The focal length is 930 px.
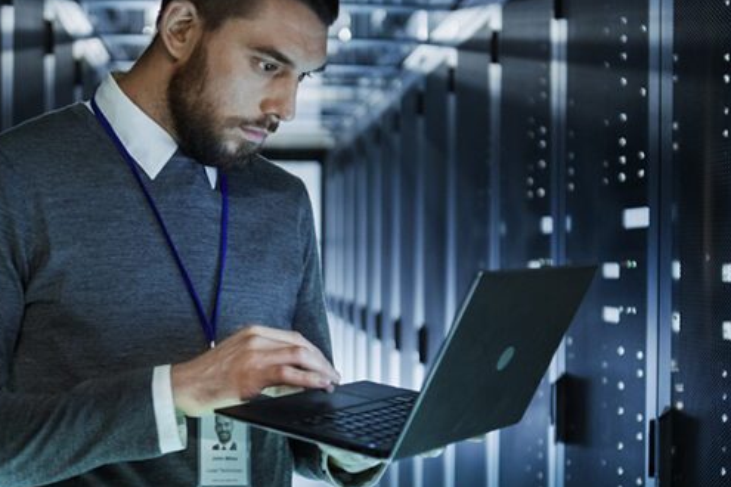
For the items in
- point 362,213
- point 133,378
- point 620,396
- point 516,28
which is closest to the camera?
point 133,378

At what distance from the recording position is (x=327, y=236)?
9.91m

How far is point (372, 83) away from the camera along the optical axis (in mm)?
6406

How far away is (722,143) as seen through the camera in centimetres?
192

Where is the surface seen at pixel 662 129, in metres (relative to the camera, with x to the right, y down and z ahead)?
(0.67, -0.26, 2.17)

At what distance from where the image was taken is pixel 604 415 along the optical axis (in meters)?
2.54

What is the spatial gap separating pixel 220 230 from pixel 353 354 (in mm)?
6876

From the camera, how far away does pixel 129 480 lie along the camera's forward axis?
1248 mm

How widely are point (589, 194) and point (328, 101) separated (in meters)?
4.97

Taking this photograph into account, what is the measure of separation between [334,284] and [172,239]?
8232 mm

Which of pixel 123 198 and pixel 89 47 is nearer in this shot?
pixel 123 198

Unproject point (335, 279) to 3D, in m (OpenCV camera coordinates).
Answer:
(-0.30, 0.36, 9.37)

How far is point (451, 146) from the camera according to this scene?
14.2ft

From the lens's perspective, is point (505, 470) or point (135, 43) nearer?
point (505, 470)

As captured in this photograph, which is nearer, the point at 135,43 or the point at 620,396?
the point at 620,396

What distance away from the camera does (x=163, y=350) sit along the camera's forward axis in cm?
129

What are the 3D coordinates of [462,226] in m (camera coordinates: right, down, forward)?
(0.41, -0.07, 4.03)

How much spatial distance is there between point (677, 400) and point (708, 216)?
0.43 metres

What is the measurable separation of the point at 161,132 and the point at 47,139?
0.58 ft

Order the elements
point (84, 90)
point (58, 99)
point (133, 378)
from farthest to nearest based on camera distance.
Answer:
point (84, 90), point (58, 99), point (133, 378)

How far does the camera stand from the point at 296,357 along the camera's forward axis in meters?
1.11

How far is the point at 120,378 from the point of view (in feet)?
3.62

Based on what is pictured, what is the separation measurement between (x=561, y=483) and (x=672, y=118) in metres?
1.23
